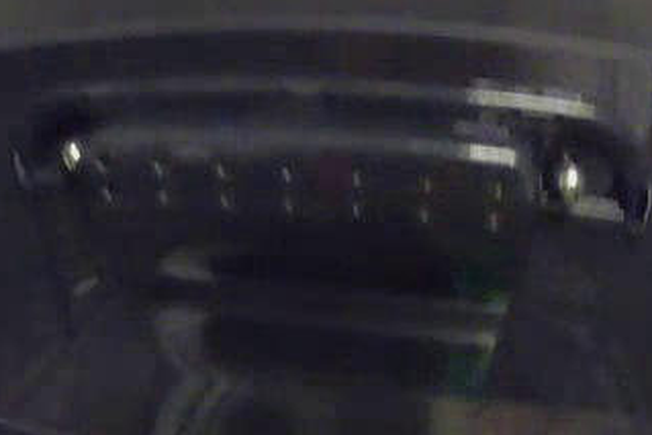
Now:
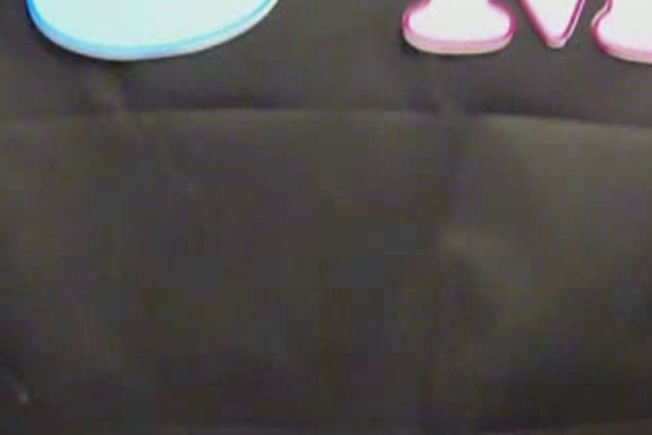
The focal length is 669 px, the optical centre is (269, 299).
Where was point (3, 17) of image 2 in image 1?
out of view
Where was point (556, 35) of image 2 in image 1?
out of view
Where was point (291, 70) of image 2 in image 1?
out of view
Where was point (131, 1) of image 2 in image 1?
out of view
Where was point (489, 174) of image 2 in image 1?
out of view
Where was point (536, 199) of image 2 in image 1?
[611, 16]
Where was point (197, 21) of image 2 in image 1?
out of view
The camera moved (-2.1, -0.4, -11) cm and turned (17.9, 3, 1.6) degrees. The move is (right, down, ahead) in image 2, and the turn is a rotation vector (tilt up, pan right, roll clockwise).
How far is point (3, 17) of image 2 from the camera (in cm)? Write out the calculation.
Match in image 1: out of view, so can't triangulate
Depth ≈ 60.8 cm
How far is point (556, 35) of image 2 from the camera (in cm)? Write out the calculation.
Match in image 1: out of view, so can't triangulate
Depth ≈ 58.9 cm
